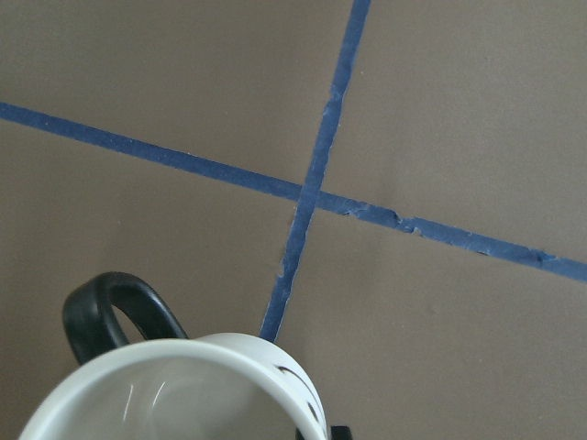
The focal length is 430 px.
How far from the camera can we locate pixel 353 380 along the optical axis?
22.0 centimetres

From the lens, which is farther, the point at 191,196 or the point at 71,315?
the point at 191,196

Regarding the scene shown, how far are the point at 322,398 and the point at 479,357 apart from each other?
8.4cm

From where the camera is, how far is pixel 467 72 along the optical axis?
0.798 ft

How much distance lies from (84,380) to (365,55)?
0.215 metres

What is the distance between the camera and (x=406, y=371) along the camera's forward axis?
22.0cm

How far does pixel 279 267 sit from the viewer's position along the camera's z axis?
0.756 ft

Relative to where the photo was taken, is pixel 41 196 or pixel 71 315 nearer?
pixel 71 315

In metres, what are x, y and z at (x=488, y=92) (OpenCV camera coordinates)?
(0.110, -0.074, 0.241)

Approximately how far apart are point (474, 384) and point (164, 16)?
0.271 metres

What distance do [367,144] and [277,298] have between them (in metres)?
0.099

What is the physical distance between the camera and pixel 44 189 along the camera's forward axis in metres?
0.242

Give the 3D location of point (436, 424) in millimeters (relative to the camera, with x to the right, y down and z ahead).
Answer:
(72, 103, 215)

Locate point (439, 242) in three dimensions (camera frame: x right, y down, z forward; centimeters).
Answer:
(7.9, 1.1, 22.9)

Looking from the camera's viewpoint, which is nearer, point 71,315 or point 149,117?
point 71,315

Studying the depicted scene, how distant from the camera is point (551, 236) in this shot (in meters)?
0.227

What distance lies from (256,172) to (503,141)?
0.454ft

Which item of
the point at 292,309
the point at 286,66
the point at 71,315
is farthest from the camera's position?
the point at 286,66

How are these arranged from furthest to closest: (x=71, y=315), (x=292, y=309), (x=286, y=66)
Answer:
(x=286, y=66) → (x=292, y=309) → (x=71, y=315)

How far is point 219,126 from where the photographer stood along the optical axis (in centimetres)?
24.4

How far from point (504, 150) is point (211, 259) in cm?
17.3

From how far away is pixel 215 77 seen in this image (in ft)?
0.817

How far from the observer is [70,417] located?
12.7cm
